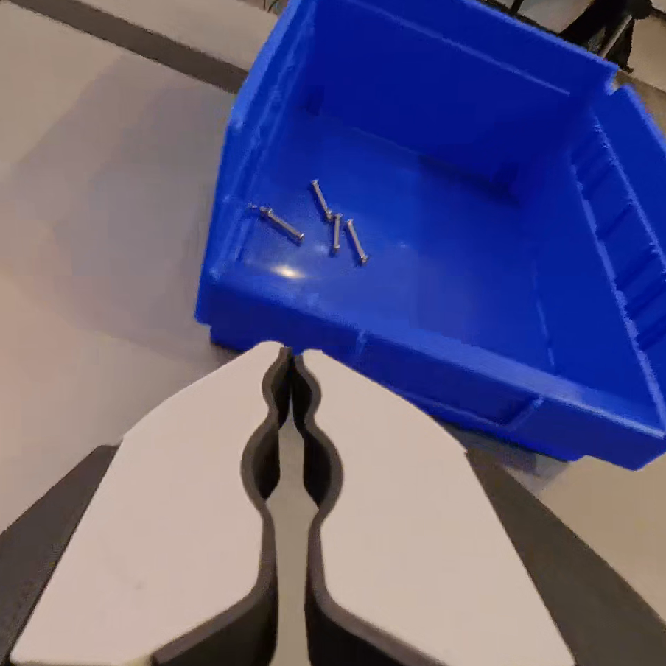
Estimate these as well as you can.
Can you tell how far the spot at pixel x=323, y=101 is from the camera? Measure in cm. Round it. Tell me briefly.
Depth: 46 centimetres.
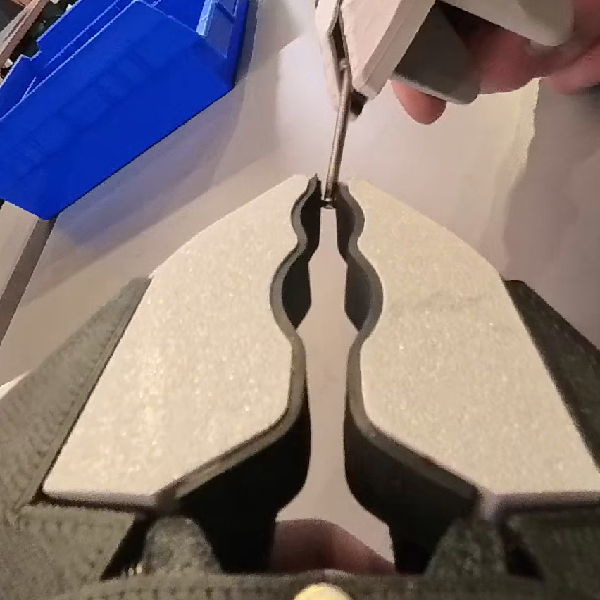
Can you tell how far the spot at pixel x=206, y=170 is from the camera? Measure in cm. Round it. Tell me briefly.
Depth: 42 centimetres.
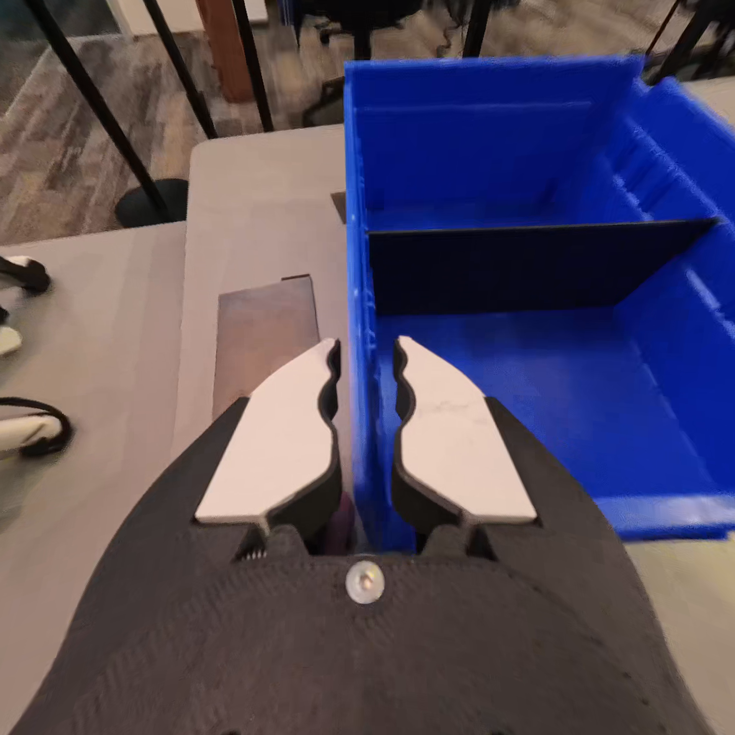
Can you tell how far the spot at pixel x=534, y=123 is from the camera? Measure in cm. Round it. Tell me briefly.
Depth: 24 centimetres.
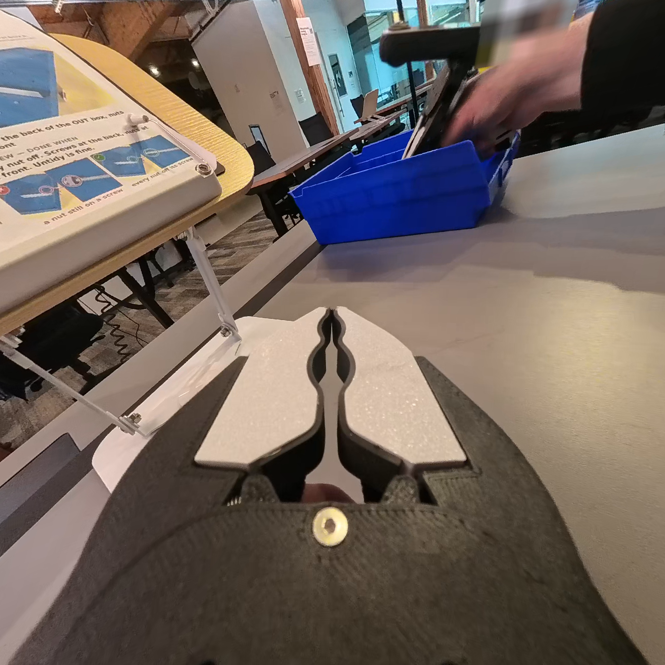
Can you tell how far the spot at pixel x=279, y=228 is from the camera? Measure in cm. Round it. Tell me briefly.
Depth: 251 centimetres.
